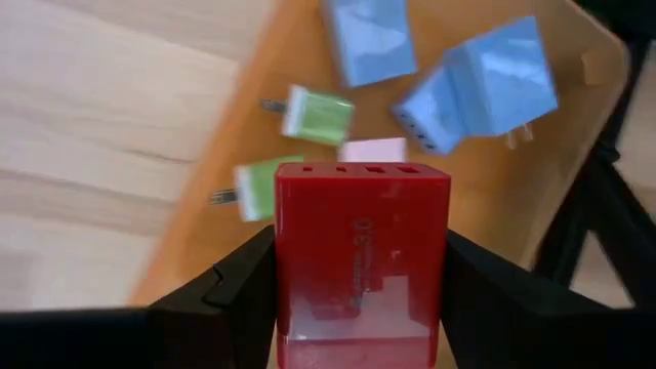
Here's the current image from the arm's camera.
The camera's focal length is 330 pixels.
Euclidean distance to the red block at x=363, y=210 from fingertips ... 3 centimetres
